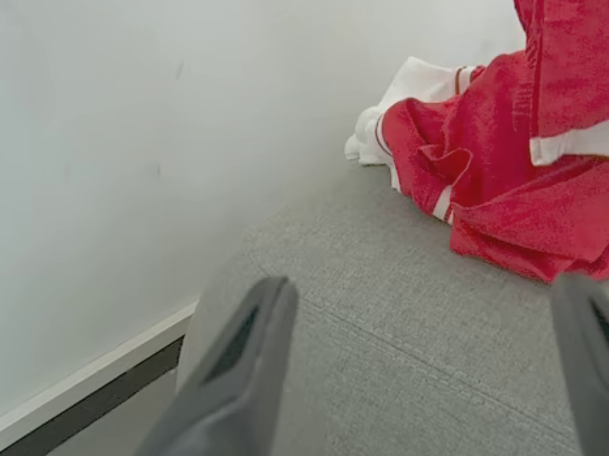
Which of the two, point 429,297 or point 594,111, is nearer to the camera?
point 594,111

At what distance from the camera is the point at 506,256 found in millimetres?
365

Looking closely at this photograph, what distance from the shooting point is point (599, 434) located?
3.13 inches

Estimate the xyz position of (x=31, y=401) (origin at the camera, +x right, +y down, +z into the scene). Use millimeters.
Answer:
(-251, 163, 632)

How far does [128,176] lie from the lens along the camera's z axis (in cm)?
62.1

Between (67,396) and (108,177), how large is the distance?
22.4 centimetres

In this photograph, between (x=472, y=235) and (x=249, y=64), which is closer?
(x=472, y=235)

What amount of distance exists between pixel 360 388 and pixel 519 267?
4.57 inches

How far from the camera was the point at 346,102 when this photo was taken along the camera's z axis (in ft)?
2.808

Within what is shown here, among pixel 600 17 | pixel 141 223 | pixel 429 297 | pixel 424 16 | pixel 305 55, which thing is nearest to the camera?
pixel 600 17

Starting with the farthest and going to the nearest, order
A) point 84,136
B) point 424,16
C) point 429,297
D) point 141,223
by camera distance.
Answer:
point 424,16 > point 141,223 > point 84,136 > point 429,297

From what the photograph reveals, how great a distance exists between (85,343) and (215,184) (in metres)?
0.208

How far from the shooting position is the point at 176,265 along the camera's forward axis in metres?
0.722

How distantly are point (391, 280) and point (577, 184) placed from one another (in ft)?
0.416

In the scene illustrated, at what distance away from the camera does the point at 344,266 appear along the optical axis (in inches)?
15.49

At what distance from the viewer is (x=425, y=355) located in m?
0.345

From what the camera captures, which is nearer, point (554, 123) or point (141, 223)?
point (554, 123)

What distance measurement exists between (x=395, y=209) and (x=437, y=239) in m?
0.043

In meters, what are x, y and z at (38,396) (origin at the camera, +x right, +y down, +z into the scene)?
(-0.246, 0.159, 0.637)

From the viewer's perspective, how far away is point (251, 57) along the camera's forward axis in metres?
0.684

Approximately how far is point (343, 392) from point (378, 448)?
0.037 m

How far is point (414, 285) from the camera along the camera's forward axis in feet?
1.226

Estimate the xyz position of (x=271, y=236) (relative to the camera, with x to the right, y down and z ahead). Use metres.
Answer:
(-0.020, 0.006, 0.432)
